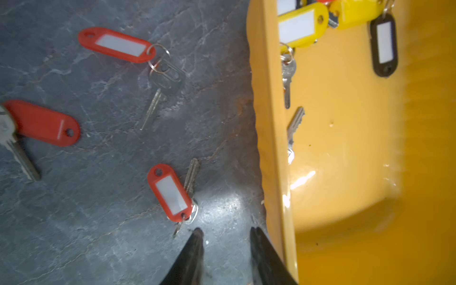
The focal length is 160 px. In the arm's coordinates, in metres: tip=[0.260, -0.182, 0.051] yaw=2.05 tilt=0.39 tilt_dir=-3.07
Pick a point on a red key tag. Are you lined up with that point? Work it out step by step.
Red key tag: at (174, 200)
Going straight down, the gripper lands at: (218, 199)
Error right in the picture ≈ -0.037 m
Error up in the picture ≈ 0.003 m
Picture right, in the arm's axes = (cos(yaw), sin(yaw)) = (cos(2.05), sin(2.05)) = (-0.461, 0.887)
Picture up, in the arm's axes = (-sin(yaw), cos(yaw)) = (-0.887, -0.461)
Move = error right × picture right + error up × picture up = -0.037 × (-0.461, 0.887) + 0.003 × (-0.887, -0.461) = (0.014, -0.034) m
Goal = tip + move = (0.260, -0.182) + (0.014, -0.034) = (0.274, -0.216) m
Length of the move = √(0.014² + (-0.034)²) = 0.037 m
Lined up (within 0.02 m)? 0.037 ≥ 0.02, so no
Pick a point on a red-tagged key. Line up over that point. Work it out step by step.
Red-tagged key: at (102, 40)
Going straight down, the gripper lands at: (218, 199)
Error right in the picture ≈ -0.078 m
Error up in the picture ≈ 0.115 m
Picture right, in the arm's axes = (cos(yaw), sin(yaw)) = (cos(2.05), sin(2.05)) = (-0.461, 0.887)
Picture up, in the arm's axes = (-sin(yaw), cos(yaw)) = (-0.887, -0.461)
Move = error right × picture right + error up × picture up = -0.078 × (-0.461, 0.887) + 0.115 × (-0.887, -0.461) = (-0.066, -0.122) m
Goal = tip + move = (0.260, -0.182) + (-0.066, -0.122) = (0.194, -0.304) m
Length of the move = √((-0.066)² + (-0.122)²) = 0.139 m
Lined up before moving (within 0.02 m)? 0.139 ≥ 0.02, so no
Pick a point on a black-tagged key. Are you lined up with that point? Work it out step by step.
Black-tagged key: at (382, 27)
Going straight down, the gripper lands at: (218, 199)
Error right in the picture ≈ 0.139 m
Error up in the picture ≈ 0.136 m
Picture right, in the arm's axes = (cos(yaw), sin(yaw)) = (cos(2.05), sin(2.05)) = (-0.461, 0.887)
Picture up, in the arm's axes = (-sin(yaw), cos(yaw)) = (-0.887, -0.461)
Move = error right × picture right + error up × picture up = 0.139 × (-0.461, 0.887) + 0.136 × (-0.887, -0.461) = (-0.185, 0.061) m
Goal = tip + move = (0.260, -0.182) + (-0.185, 0.061) = (0.075, -0.121) m
Length of the move = √((-0.185)² + 0.061²) = 0.195 m
Lined up (within 0.02 m)? 0.195 ≥ 0.02, so no
